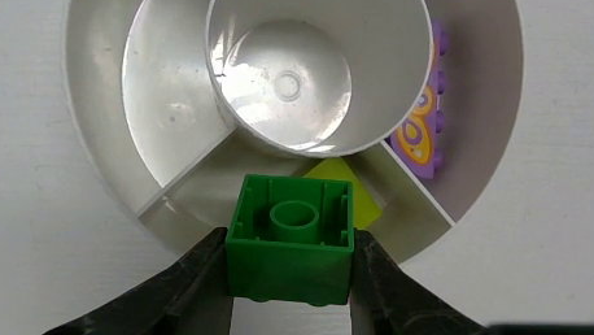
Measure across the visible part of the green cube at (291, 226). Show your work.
Actual span ≈ 3.4 cm
Opposite edges: (285, 300), (295, 178)
Span in pixels = √((295 - 285)² + (300 - 178)²) = 122 px
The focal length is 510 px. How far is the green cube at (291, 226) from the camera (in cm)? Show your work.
Distance from the camera = focal length × actual span / span in pixels = 510 × 3.4 / 122 = 14.2 cm
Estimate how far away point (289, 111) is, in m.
0.230
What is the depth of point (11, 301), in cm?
24.0
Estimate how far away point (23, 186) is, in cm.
23.8
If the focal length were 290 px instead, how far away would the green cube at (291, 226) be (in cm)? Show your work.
Distance from the camera = focal length × actual span / span in pixels = 290 × 3.4 / 122 = 8.1 cm
